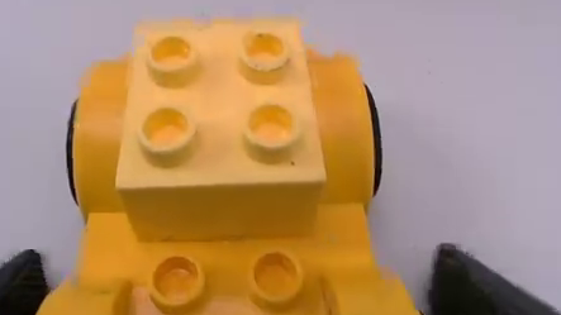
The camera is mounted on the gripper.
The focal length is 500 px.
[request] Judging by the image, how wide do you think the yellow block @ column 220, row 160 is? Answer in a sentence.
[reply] Width-wise, the yellow block @ column 220, row 160 comes in at 3.0 cm.
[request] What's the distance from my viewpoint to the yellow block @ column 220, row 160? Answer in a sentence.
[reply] The camera is separated from the yellow block @ column 220, row 160 by 7.4 cm.
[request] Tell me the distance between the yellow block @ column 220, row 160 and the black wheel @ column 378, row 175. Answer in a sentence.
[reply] The black wheel @ column 378, row 175 lies at a distance from the yellow block @ column 220, row 160 of about 3.7 cm.
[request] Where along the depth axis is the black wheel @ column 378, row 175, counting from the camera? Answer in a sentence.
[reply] The black wheel @ column 378, row 175 is at a depth of 9.6 cm.
